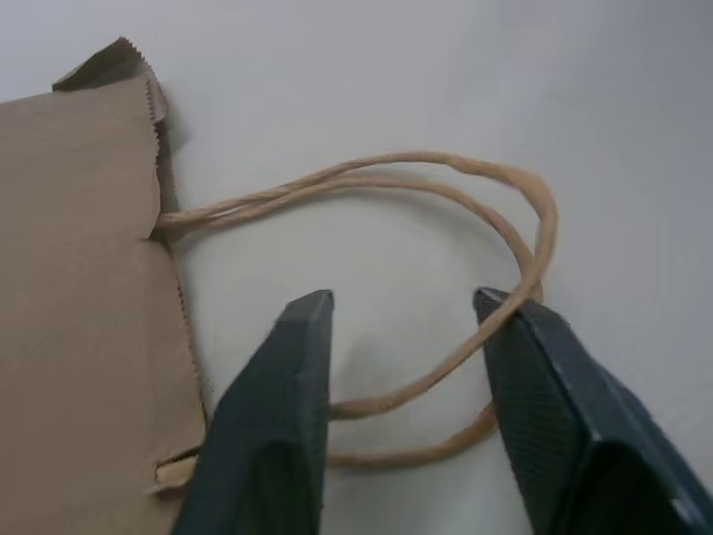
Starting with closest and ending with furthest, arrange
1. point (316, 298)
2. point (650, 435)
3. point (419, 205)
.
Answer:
1. point (650, 435)
2. point (316, 298)
3. point (419, 205)

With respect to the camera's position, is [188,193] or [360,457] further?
[188,193]

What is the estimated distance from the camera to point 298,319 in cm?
7.9

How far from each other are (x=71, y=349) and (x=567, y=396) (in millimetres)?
116

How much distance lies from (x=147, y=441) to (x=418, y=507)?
6.2 cm

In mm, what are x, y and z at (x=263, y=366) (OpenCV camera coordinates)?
(-15, 15, 70)

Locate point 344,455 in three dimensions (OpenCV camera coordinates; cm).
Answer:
(-0.2, 4.1, 9.6)

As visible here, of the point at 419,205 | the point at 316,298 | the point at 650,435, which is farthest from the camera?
the point at 419,205

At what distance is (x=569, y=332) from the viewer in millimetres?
72

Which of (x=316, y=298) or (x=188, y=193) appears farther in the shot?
(x=188, y=193)

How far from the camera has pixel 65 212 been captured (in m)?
0.135

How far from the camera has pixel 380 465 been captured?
93 mm

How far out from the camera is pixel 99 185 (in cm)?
13.9

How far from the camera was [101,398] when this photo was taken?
10.6cm

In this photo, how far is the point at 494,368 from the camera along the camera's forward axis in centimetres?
8.8

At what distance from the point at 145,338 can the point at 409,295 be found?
0.069m

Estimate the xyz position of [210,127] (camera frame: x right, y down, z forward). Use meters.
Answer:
(-0.054, -0.052, 0.162)

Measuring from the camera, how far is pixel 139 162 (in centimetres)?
14.1

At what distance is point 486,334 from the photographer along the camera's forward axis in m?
0.082

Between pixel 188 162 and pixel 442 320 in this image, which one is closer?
pixel 442 320

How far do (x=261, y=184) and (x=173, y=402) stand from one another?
7.1cm
